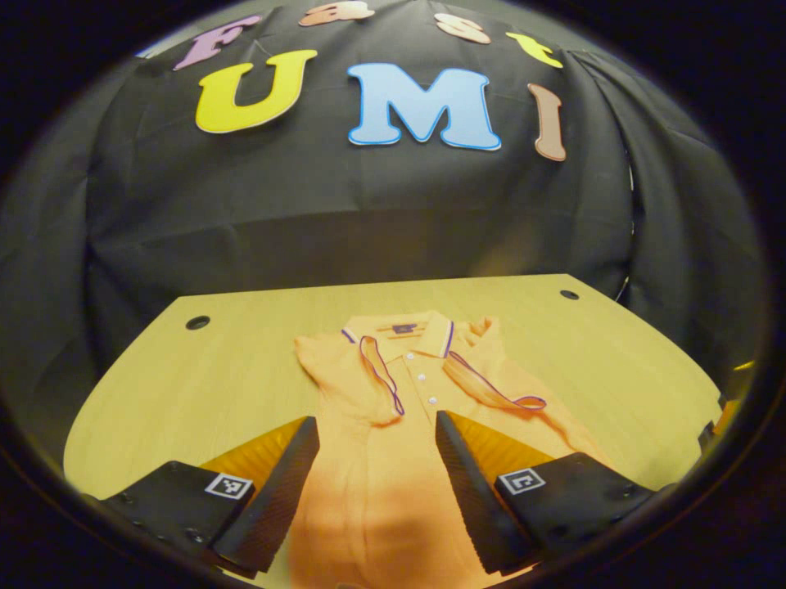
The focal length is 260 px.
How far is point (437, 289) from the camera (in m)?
0.589
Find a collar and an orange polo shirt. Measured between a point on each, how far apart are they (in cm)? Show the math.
Collar: pixel (383, 328), depth ≈ 42.4 cm
Orange polo shirt: pixel (412, 365), depth ≈ 34.3 cm
Offset across the image ≈ 6.1 cm
Depth offset = 42.4 - 34.3 = 8.1 cm
Straight-line distance = √(offset across the image² + depth offset²) = √(6.1² + 8.1²) = 10.1 cm
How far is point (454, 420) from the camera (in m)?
0.127
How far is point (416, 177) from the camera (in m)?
0.529
